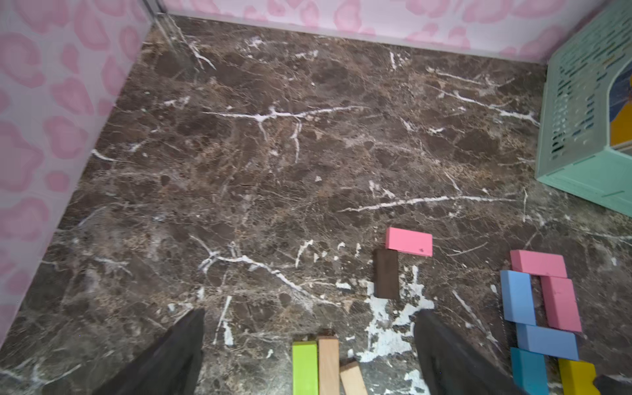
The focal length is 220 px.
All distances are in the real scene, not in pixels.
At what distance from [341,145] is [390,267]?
191mm

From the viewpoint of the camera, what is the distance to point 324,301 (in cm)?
29.9

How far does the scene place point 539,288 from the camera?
1.011 ft

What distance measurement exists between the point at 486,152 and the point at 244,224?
0.411 metres

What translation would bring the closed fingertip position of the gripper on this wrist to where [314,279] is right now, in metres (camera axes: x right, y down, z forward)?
(0.008, 0.057, 0.211)

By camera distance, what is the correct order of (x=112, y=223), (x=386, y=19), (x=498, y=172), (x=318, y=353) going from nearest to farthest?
(x=318, y=353) < (x=112, y=223) < (x=498, y=172) < (x=386, y=19)

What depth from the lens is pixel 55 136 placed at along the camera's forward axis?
1.142 feet

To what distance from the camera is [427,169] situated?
0.359 m

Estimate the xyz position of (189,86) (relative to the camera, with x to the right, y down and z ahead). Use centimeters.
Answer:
(-21.7, -18.7, 39.9)

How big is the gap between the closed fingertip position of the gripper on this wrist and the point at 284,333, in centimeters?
22.7

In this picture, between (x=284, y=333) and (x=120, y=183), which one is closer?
(x=284, y=333)

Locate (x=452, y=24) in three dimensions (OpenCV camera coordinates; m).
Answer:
(0.278, -0.313, 0.428)

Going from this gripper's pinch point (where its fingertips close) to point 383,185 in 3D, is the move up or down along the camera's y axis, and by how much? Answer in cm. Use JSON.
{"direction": "up", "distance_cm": 6.7}

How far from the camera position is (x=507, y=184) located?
353mm

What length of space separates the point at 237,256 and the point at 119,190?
0.211 meters

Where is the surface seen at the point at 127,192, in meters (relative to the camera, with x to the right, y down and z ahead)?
(-0.279, -0.006, 0.338)

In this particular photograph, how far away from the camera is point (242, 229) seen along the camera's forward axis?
32.5 centimetres

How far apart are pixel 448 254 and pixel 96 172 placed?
548 millimetres

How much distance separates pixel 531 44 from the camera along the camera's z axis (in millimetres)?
436

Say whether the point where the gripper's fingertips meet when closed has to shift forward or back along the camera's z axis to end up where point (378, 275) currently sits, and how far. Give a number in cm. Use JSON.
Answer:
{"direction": "forward", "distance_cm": 19.9}

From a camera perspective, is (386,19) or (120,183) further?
(386,19)

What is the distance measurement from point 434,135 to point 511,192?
0.469 ft

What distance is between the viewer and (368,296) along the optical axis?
30.1cm

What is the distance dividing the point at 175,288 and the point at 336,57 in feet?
1.487

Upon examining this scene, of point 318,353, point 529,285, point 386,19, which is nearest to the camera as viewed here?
point 318,353

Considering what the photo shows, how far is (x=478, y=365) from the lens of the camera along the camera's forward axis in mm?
66

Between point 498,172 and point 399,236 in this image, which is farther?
point 498,172
